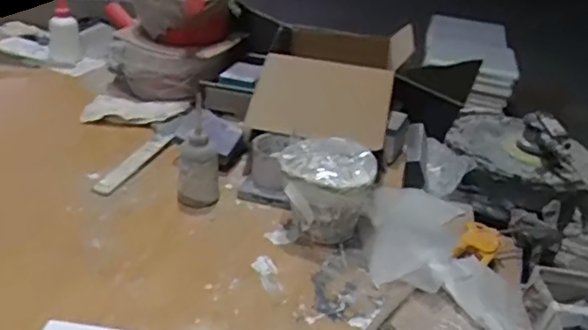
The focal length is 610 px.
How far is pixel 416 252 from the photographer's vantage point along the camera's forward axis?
2.688 ft

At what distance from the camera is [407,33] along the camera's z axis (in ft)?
3.978

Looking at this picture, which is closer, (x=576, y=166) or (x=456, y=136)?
(x=576, y=166)

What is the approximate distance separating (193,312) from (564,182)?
0.847 metres

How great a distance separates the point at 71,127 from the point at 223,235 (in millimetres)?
419

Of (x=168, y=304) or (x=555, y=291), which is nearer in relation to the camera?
(x=168, y=304)

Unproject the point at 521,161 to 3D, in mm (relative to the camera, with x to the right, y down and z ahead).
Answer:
(498, -9, 1334)

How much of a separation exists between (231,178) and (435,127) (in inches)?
23.32

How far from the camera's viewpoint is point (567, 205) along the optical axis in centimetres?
126.1

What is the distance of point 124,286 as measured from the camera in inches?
29.54

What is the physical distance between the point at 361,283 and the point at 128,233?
33.0cm

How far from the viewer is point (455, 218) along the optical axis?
935 millimetres

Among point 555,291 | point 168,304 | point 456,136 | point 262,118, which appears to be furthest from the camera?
point 456,136

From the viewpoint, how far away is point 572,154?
48.66 inches

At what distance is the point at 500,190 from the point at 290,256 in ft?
1.911

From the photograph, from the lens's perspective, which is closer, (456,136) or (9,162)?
(9,162)

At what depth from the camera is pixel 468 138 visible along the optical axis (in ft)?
4.585

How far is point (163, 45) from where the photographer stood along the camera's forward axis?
49.27 inches

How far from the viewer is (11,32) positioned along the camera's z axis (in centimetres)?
149.1

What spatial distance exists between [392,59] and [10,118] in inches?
29.14

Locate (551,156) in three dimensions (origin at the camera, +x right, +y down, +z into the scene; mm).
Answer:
(535, -17, 1267)

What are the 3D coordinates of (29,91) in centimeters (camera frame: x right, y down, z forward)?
(-53.5, -14.8, 123.4)

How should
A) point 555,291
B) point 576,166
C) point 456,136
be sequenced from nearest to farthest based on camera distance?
point 555,291 → point 576,166 → point 456,136
